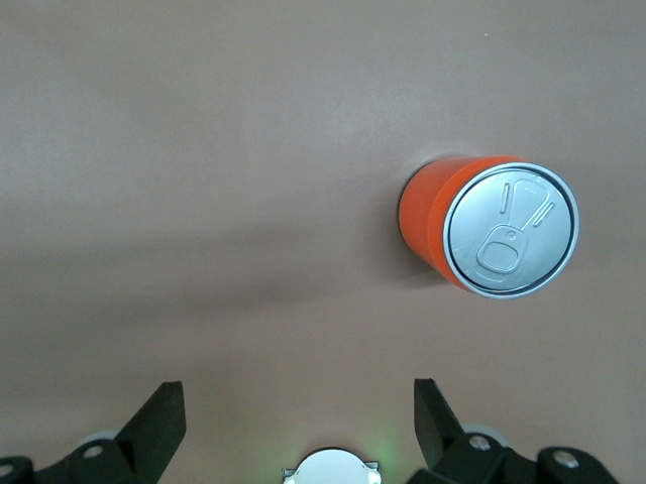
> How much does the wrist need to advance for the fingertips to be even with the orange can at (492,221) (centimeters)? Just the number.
30.1
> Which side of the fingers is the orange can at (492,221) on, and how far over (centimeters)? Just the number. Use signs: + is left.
-21.0
